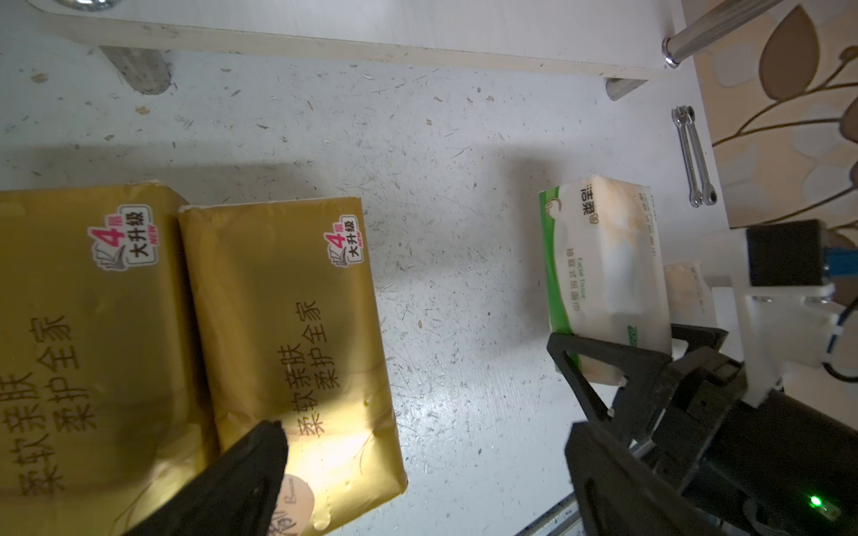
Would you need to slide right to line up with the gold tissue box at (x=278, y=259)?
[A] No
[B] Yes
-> A
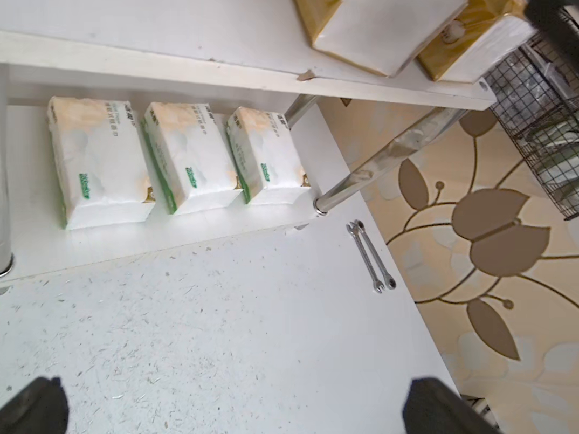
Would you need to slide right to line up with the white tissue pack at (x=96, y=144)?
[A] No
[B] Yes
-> A
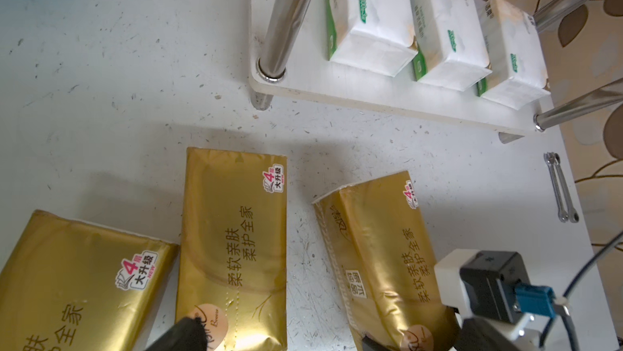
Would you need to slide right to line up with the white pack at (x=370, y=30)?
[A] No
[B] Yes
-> B
